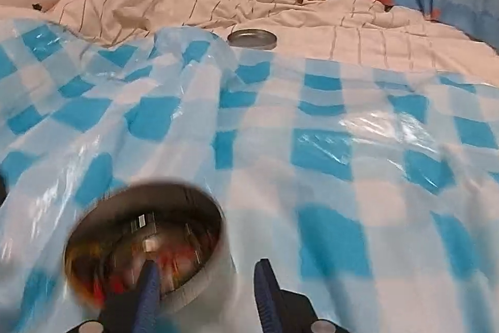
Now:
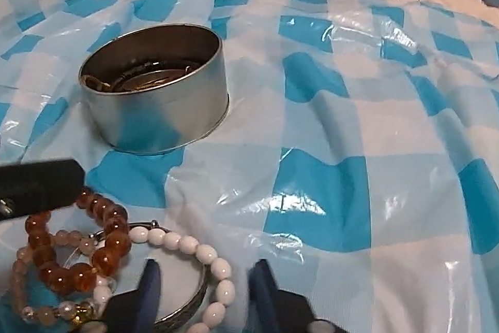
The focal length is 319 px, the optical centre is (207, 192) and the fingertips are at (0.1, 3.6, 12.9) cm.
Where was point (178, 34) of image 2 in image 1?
[174, 190]
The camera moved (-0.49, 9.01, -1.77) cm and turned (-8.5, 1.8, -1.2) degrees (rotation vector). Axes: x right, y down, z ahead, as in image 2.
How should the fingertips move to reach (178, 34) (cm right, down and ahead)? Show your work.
Match in image 1: (174, 190)
Lens distortion: too large to triangulate
Estimated depth ≈ 22.5 cm
Right of the camera ≈ -2.3 cm
Down from the camera ≈ -12.3 cm
From the fingertips = (right, down, depth) - fingertips = (-2.3, -12.3, 22.5) - (0.1, 3.6, 12.9) = (-2.4, -15.9, 9.6) cm
Between the fingers? no
